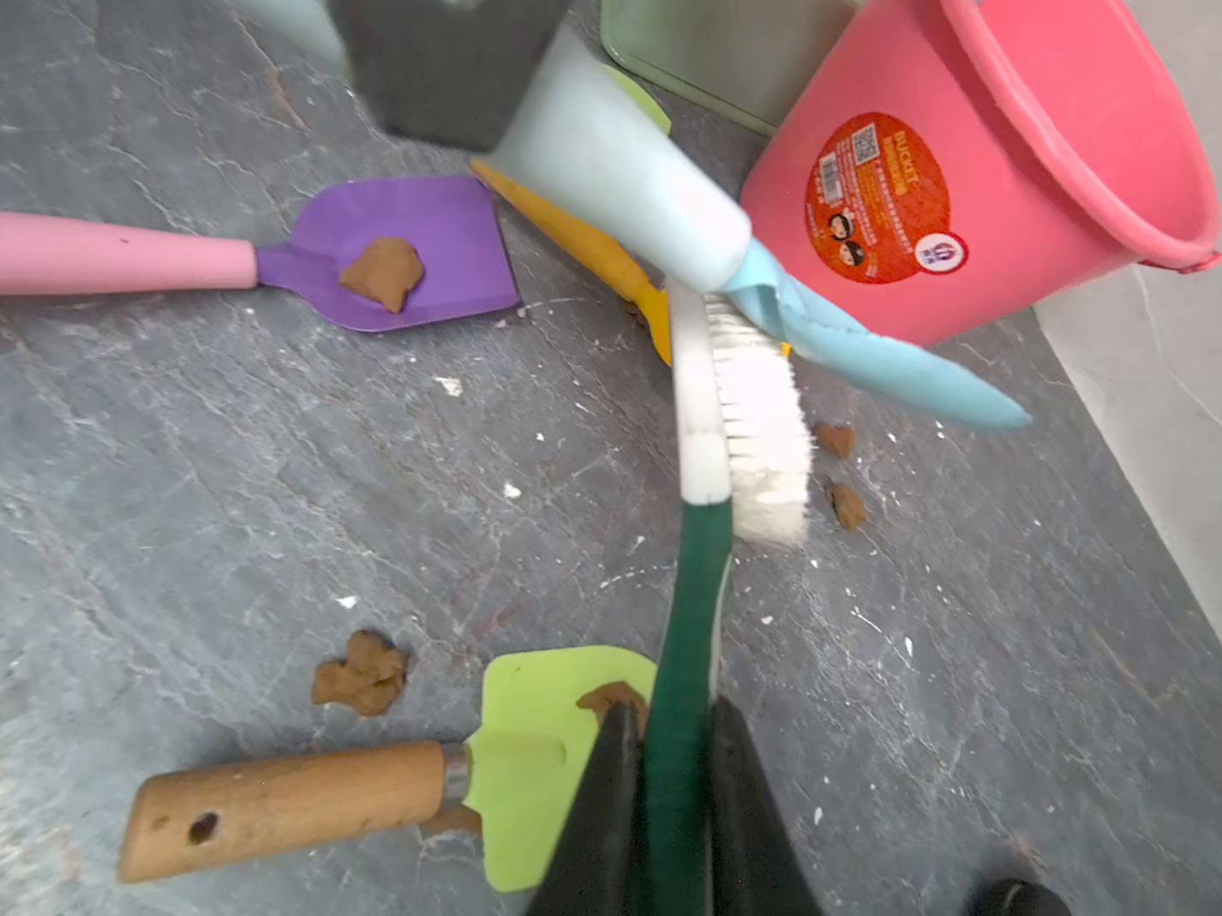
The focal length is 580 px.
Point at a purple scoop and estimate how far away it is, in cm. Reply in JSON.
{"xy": [430, 211], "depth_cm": 26.7}
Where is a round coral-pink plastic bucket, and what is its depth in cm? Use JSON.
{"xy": [984, 157], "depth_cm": 23.7}
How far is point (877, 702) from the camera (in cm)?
31.6
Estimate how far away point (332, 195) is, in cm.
24.8
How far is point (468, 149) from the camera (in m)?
0.071
